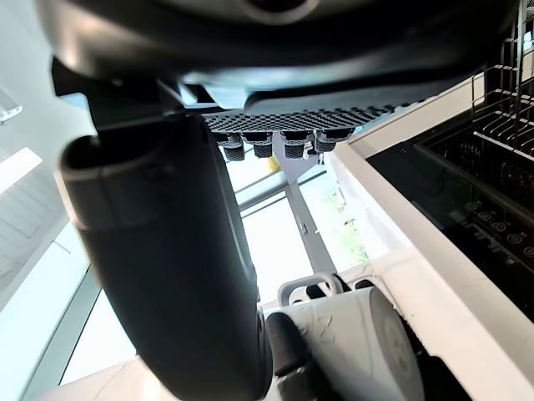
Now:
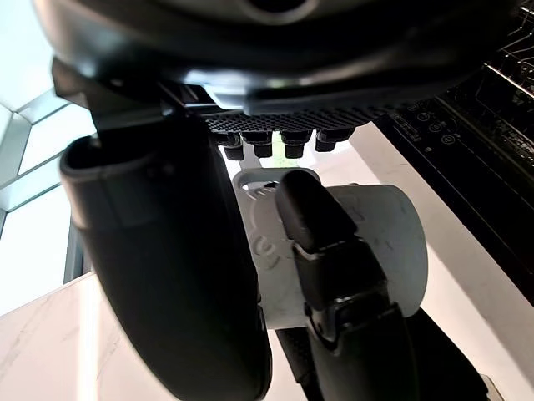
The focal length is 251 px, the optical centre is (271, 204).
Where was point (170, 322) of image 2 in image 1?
on the gripper
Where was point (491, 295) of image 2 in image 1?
out of view
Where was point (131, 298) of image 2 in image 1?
on the gripper
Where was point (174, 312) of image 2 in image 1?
on the gripper
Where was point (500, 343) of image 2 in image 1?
out of view
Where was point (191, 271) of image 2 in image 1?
on the gripper
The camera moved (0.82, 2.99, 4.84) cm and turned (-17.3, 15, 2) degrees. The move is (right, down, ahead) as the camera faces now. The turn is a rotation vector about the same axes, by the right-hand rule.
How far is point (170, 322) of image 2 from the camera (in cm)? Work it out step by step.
Same point in image 1: it moves with the camera, so can't triangulate
Estimated depth ≈ 5.6 cm
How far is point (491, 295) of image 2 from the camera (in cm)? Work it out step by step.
Same point in image 1: out of view, so can't triangulate
Estimated depth ≈ 21.2 cm
